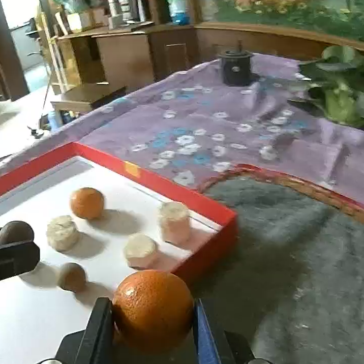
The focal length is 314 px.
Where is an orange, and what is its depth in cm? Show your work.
Location: (153, 318)
Edges: (150, 352), (155, 269)
Apparent span = √((155 − 150)² + (352 − 269)²) = 83 px
Actual span ≈ 3.1 cm
Depth = focal length × actual span / apparent span = 314 × 3.1 / 83 = 11.7 cm
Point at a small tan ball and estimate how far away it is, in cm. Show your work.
Location: (73, 277)
Edges: (59, 273), (88, 282)
Apparent span = √((88 − 59)² + (282 − 273)²) = 30 px
Actual span ≈ 2.2 cm
Depth = focal length × actual span / apparent span = 314 × 2.2 / 30 = 23.0 cm
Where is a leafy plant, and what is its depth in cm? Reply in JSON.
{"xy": [349, 91], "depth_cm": 33.1}
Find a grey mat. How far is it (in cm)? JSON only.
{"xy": [349, 325], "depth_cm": 18.0}
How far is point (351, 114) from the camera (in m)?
0.342
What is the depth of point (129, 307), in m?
0.111
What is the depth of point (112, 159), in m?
0.340
